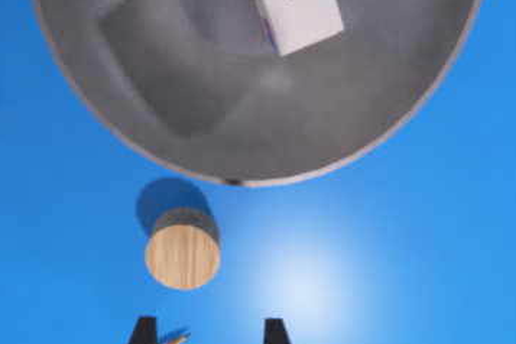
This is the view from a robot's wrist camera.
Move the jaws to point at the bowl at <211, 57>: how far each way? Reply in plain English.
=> Translate 0.000 m to the right and 0.096 m up.
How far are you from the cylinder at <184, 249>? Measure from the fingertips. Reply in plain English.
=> My estimate: 0.085 m.
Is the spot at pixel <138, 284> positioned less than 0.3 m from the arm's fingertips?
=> yes
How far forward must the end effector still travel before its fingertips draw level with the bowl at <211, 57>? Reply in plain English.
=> About 0.101 m along the axis.
